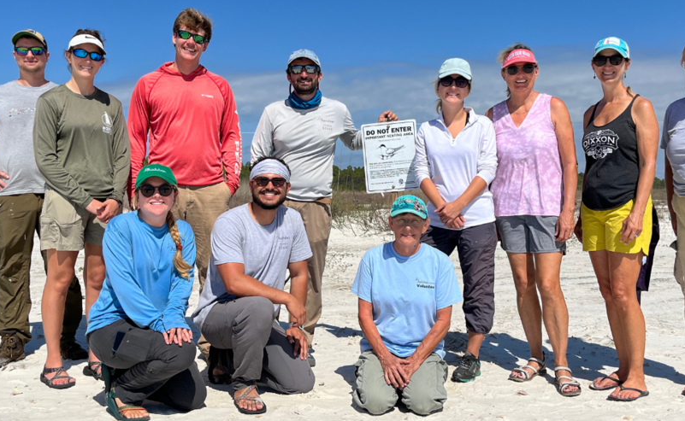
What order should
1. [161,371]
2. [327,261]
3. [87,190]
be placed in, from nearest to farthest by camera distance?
[161,371] < [87,190] < [327,261]

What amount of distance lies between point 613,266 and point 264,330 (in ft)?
7.69

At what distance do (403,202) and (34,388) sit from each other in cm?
280

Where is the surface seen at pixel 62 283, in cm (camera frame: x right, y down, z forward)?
(-194, 50, 451)

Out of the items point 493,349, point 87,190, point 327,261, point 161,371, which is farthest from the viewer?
point 327,261

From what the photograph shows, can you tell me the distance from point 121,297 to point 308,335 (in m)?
1.83

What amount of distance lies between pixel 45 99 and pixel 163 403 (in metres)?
2.19

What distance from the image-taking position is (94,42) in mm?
4409

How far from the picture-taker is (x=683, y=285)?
4417 mm

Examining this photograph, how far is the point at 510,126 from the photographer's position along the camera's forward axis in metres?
4.56

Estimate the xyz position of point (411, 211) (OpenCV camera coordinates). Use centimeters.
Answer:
(44, 0, 405)

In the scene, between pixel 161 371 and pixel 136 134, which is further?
pixel 136 134

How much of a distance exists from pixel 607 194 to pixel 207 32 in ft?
10.1

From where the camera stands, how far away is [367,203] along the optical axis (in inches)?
568

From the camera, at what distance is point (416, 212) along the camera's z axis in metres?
4.06

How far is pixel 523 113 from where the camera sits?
4539 mm

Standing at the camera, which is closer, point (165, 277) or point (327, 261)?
point (165, 277)

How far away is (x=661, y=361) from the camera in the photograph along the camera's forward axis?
17.0ft

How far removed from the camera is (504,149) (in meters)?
4.55

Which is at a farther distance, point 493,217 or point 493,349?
point 493,349

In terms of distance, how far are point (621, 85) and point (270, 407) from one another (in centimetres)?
314

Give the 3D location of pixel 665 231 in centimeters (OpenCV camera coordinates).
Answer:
(738, 49, 1449)

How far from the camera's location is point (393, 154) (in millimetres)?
5555
